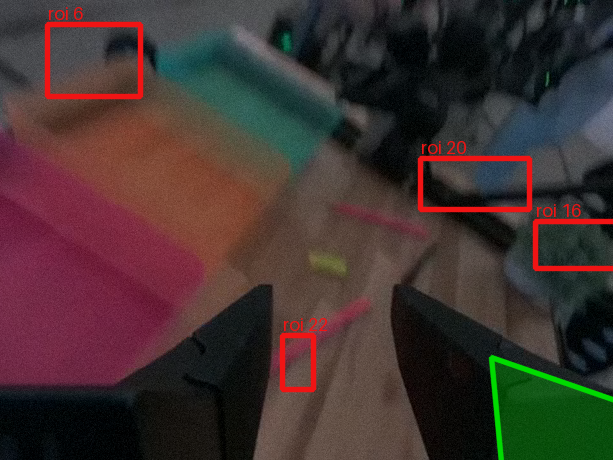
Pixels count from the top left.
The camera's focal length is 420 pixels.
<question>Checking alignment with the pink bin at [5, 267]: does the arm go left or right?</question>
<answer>left</answer>
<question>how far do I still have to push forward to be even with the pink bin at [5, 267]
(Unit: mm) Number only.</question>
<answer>220</answer>
